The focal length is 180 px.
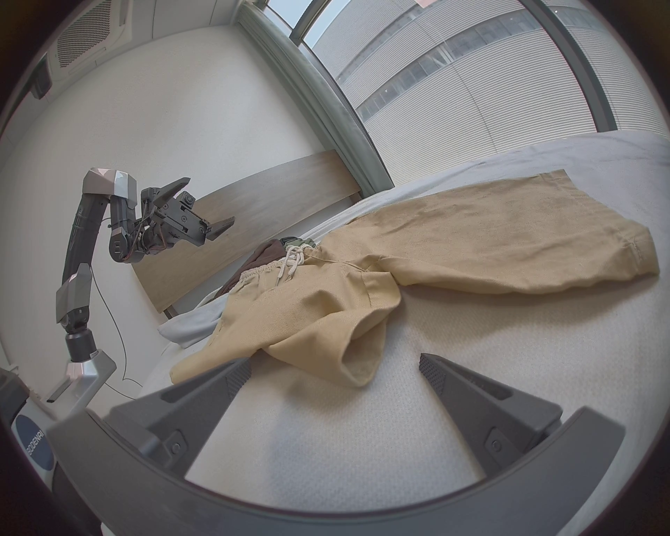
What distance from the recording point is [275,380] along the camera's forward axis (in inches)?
4.41

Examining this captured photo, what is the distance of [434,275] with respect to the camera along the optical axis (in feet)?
0.337

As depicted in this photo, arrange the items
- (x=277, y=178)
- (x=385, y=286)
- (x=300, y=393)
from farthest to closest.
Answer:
(x=277, y=178)
(x=385, y=286)
(x=300, y=393)

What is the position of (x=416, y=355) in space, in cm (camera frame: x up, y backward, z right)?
(-4.4, -8.2, 4.2)

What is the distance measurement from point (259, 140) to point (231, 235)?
0.707 m

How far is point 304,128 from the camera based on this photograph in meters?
1.193

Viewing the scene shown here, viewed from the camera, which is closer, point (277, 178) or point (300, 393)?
point (300, 393)

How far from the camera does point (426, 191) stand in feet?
1.443

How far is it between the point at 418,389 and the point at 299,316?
78mm

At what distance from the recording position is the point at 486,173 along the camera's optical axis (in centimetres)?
29.3

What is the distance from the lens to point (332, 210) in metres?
1.227

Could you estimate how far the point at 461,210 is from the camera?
18.6 cm

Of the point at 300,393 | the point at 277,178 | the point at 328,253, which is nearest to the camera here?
the point at 300,393

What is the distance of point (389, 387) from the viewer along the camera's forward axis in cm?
7.5

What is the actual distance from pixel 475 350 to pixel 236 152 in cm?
134.9

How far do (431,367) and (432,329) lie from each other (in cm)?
3.1

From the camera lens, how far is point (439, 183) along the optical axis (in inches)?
17.22

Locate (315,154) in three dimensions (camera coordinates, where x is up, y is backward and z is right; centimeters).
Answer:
(83.1, -116.9, -13.7)

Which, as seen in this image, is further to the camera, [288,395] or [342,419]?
[288,395]

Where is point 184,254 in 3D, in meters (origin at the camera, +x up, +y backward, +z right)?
(0.072, -0.737, -0.748)

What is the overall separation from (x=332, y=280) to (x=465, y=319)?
0.094 meters

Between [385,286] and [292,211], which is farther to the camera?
[292,211]
